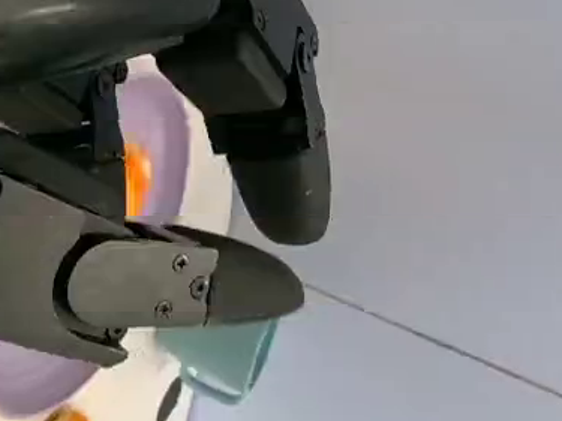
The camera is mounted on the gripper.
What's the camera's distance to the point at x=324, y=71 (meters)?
Approximately 0.542 meters.
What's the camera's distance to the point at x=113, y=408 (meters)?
Approximately 0.528 meters.
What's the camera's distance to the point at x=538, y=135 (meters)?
Approximately 0.489 meters.
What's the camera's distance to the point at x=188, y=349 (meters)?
Approximately 0.539 meters.
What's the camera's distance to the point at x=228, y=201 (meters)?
Approximately 0.636 meters.
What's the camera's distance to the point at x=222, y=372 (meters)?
Approximately 0.529 meters.
